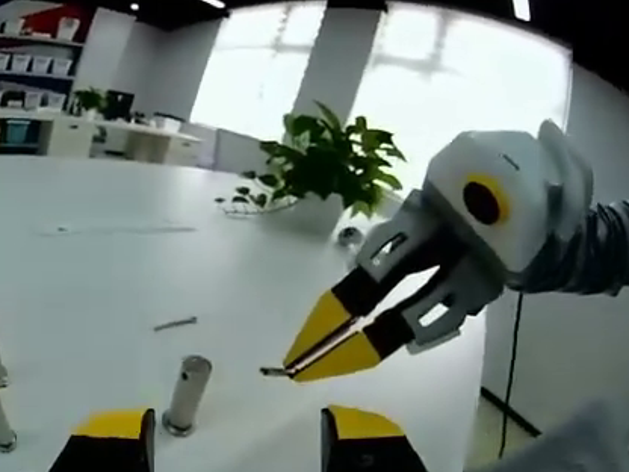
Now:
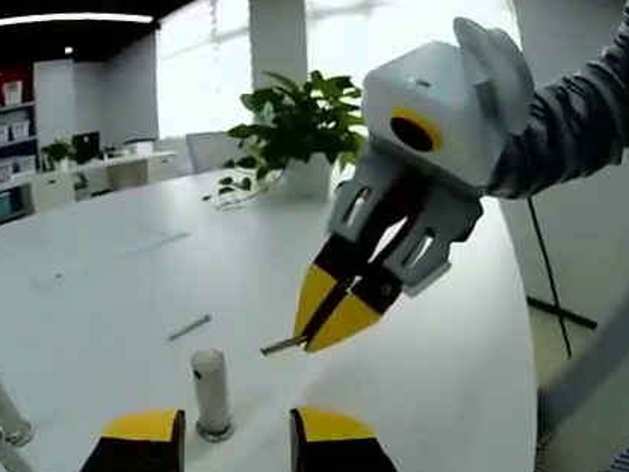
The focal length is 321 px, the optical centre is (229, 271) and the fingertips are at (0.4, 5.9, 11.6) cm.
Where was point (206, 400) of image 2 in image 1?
[181, 399]
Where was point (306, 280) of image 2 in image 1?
[316, 306]
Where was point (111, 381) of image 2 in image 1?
[92, 353]
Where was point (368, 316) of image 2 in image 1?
[368, 359]
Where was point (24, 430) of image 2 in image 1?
[0, 374]
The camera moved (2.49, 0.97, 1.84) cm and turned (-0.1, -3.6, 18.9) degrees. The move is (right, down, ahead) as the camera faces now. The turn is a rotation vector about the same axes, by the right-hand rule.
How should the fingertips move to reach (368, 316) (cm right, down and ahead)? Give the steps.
Match in image 1: (368, 359)
Lens distortion: too large to triangulate
Depth ≈ 16.1 cm
Right of the camera ≈ 7.5 cm
Down from the camera ≈ 2.5 cm
Offset = (right, down, depth) - fingertips = (7.5, 2.5, 16.1) - (0.4, 5.9, 11.6) = (7.1, -3.4, 4.5) cm
Is that point where the fingertips would close? no
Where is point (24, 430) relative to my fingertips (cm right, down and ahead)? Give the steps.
Match in image 1: (0, 374)
Lens distortion: too large to triangulate
Depth ≈ 17.9 cm
Right of the camera ≈ -15.1 cm
Down from the camera ≈ 11.7 cm
Offset = (right, down, depth) - fingertips = (-15.1, 11.7, 17.9) - (0.4, 5.9, 11.6) = (-15.5, 5.8, 6.3) cm
Is that point where the fingertips would close? no
